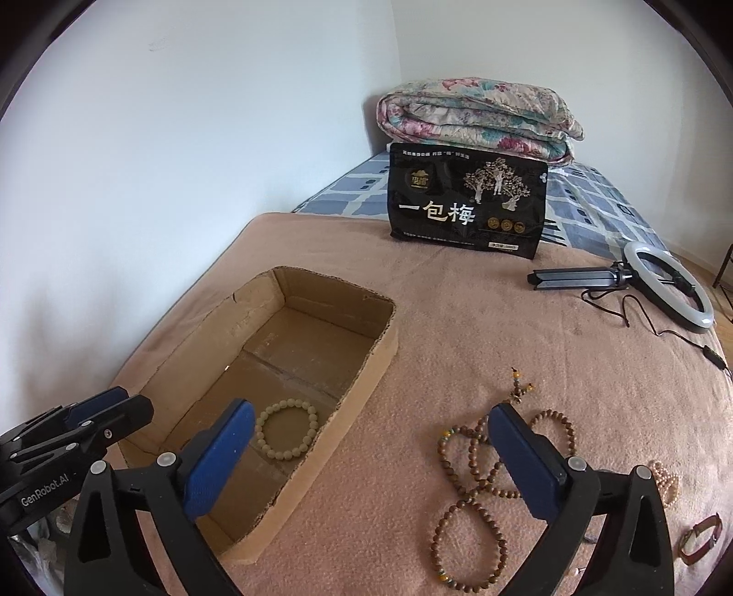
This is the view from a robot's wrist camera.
Estimate how far from the lens the spot at [153, 184] is. Use m. Return JSON.
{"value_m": 0.303}
Checking: how far is the spot at [153, 184] from the spot at [186, 465]? Use m. Return JSON.
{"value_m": 0.445}
Kindly provide the distance between the spot at [376, 262] and the spot at [358, 167]. Use m. Return JSON.
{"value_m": 0.645}
Is the spot at [358, 167] out past 1.6 meters from the camera? Return JSON.
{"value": false}
